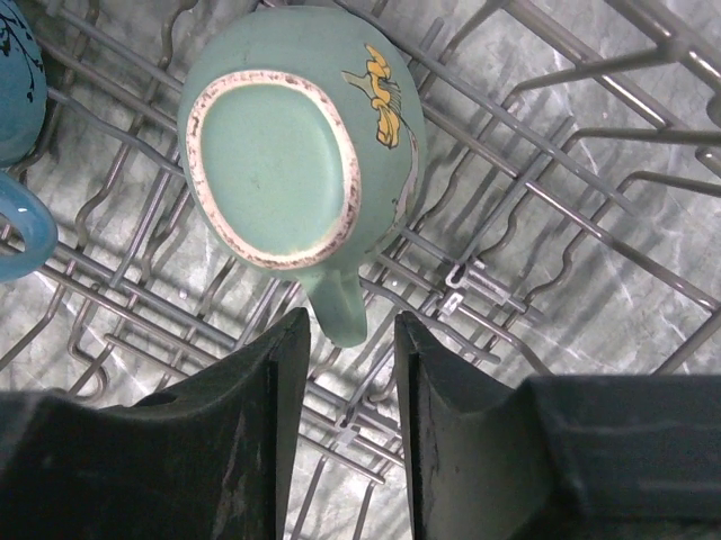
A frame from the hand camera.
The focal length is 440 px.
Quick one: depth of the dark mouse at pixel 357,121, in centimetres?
I can't spot any dark mouse.

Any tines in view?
Yes.

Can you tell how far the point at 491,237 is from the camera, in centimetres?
From the look of it, the point at 491,237 is 19.2 centimetres from the camera.

